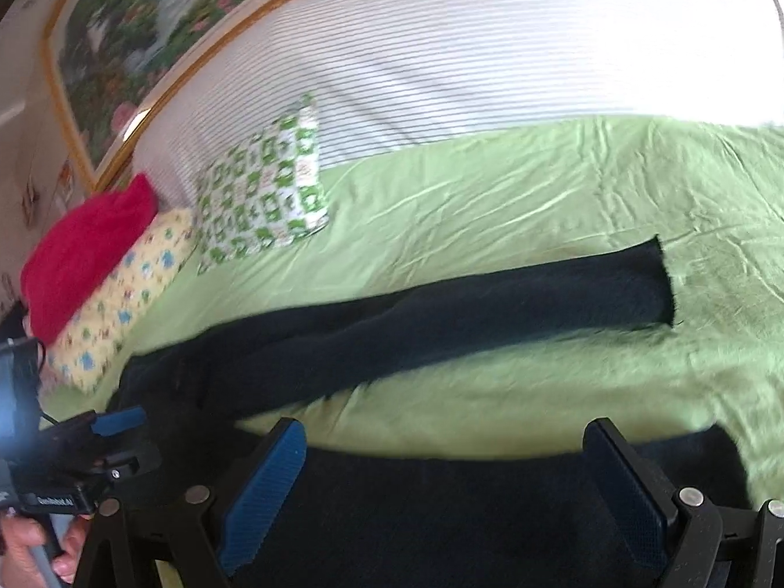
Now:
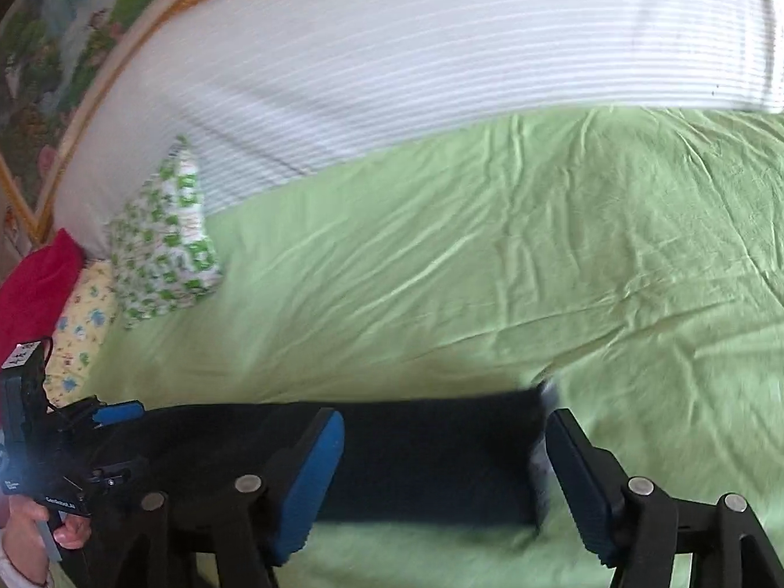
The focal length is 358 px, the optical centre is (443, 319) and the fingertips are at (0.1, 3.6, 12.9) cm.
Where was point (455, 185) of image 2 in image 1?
[556, 159]
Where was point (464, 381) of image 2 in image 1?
[594, 252]
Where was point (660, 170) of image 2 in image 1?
[705, 156]
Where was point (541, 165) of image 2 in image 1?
[621, 149]
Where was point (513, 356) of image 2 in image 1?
[623, 245]
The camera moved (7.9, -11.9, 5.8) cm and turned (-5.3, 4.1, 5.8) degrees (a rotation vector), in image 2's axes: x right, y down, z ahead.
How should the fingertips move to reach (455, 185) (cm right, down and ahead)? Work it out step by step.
Same point in image 1: (556, 159)
Lens distortion: too large to triangulate
Depth by eye ≈ 33.0 cm
Right of the camera ≈ 1.2 cm
Down from the camera ≈ -13.0 cm
From the fingertips = (right, down, depth) - fingertips = (1.2, -13.0, 33.0) - (0.1, 3.6, 12.9) = (1.1, -16.6, 20.1) cm
Between the fingers? no
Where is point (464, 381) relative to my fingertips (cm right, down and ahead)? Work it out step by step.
Same point in image 1: (594, 252)
Lens distortion: small
Corrected for the turn = (594, 252) rotated by (5.3, -4.1, -5.8) degrees = (559, 206)
Shift in y = 206 - 381 = -175 px
Pixels from centre = 206 - 319 = -113 px
Depth = (focal length · move down - pixels from centre · move ahead) / shift = (358 · (-11.9) - (-113) · 5.8) / (-175) = (-4260.2 - (-655.4)) / (-175) = -3604.8 / (-175) = 20.6 cm
Right of the camera = (x - centre x) · depth / focal length = (464 - 443) · 20.6 / 358 = 1.2 cm
Down from the camera = (y - centre y) · depth / focal length = (381 - 319) · 20.6 / 358 = 3.6 cm
From the fingertips = (right, down, depth) - fingertips = (1.2, 3.6, 20.6) - (0.1, 3.6, 12.9) = (1.1, 0.0, 7.7) cm
Between the fingers? no
